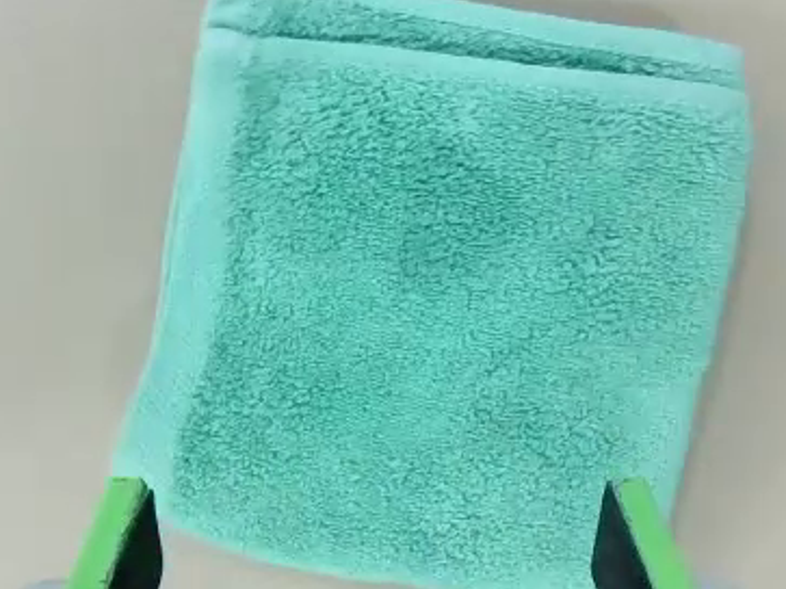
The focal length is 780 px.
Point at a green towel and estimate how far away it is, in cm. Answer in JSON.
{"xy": [455, 217], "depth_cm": 21.9}
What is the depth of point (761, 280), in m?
0.226
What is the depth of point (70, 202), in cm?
26.9
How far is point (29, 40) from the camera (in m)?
0.264
